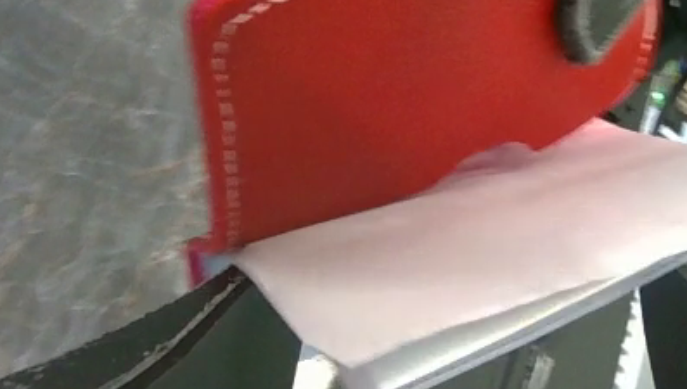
camera-to-point (667, 172) distance: 12.5 centimetres.
farther from camera (point (475, 140) vs point (609, 331)): Point (609, 331).
point (507, 303) z distance from camera: 10.6 centimetres.
point (549, 382) behind point (334, 70) (depth): 26.8 centimetres.
point (267, 54) depth from viewpoint: 10.6 centimetres.
